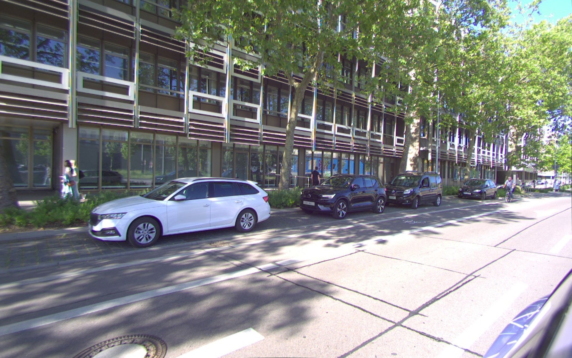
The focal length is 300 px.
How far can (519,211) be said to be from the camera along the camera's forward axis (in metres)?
13.7

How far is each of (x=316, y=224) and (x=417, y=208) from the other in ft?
23.8

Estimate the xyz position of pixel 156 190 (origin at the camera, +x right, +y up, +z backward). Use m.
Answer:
(-3.35, -0.38, -7.88)

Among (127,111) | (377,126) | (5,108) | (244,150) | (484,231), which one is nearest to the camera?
(484,231)

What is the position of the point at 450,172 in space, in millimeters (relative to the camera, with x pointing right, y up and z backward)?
(20980, 391, -36945)

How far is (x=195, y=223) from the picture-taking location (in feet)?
23.6

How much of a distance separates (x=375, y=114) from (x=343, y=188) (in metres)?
21.5

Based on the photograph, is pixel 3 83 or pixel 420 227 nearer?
pixel 420 227

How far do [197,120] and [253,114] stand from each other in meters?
4.09

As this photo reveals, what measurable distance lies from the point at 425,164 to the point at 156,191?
3101 centimetres

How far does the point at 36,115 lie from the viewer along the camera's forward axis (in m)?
11.7

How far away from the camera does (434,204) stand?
16527 mm

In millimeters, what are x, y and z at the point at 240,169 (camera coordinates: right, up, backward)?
(-4090, 602, -28914)

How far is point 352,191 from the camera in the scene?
11260 millimetres

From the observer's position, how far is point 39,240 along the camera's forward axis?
6627 millimetres

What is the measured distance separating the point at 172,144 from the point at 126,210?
14757 millimetres

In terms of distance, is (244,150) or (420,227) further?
(244,150)

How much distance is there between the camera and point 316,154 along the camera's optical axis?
27.0 m

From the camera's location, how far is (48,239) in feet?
22.2

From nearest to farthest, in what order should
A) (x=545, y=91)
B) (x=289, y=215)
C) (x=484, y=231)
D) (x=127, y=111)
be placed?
(x=484, y=231), (x=289, y=215), (x=127, y=111), (x=545, y=91)

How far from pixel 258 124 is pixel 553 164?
51518 millimetres

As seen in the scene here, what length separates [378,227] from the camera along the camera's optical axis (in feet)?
30.0

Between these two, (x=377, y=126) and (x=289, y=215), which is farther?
(x=377, y=126)
